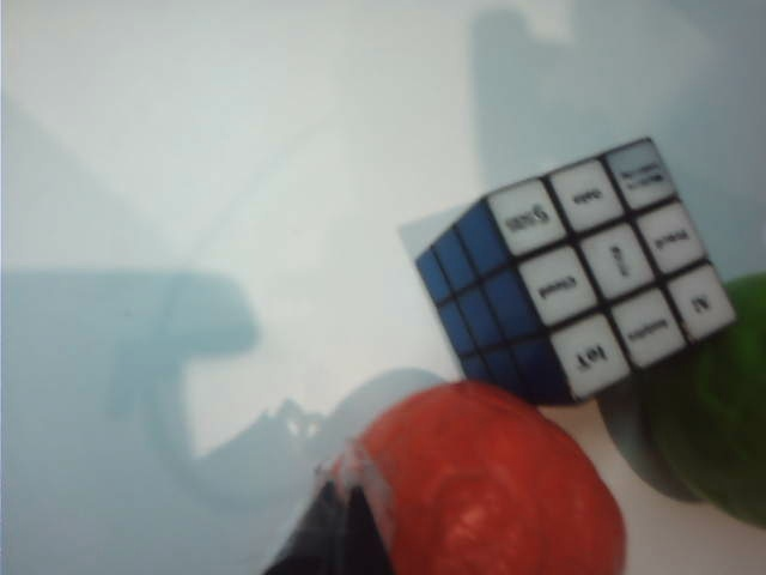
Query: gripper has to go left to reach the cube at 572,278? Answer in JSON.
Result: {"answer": false}
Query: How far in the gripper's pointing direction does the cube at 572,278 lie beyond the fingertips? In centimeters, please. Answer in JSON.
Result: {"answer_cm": 5.5}
